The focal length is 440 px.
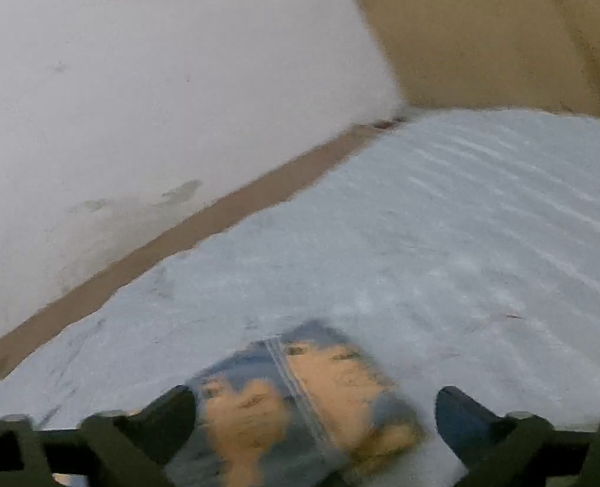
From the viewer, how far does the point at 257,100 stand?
1.413 metres

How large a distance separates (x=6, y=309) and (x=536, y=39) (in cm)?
194.9

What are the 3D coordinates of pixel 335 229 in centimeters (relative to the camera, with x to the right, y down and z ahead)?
(3.6, -1.5, 45.7)

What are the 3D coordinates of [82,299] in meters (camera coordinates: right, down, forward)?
(-0.668, 0.159, 1.228)

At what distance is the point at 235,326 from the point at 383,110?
4.091 ft

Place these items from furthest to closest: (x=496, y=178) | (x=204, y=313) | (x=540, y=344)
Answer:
1. (x=204, y=313)
2. (x=496, y=178)
3. (x=540, y=344)

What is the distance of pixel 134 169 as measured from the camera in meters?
1.439

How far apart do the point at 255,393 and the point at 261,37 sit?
135.8cm

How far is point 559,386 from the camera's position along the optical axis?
14.9 centimetres

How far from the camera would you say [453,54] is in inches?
35.88

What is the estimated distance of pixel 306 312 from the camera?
0.338 m

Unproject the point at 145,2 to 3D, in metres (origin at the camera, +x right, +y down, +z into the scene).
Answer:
(-0.522, -0.827, 1.270)

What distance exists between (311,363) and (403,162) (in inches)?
13.78

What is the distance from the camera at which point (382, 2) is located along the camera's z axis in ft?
3.640

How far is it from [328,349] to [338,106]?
1.315m

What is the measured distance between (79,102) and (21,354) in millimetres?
853

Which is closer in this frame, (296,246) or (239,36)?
(296,246)

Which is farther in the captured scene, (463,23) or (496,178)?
(463,23)

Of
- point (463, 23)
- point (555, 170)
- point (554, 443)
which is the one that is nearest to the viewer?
point (554, 443)

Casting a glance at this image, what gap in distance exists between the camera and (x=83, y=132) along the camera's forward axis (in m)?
1.378

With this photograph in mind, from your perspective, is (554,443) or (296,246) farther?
(296,246)

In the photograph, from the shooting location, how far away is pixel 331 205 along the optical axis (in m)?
0.522

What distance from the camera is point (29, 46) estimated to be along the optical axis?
125.7cm
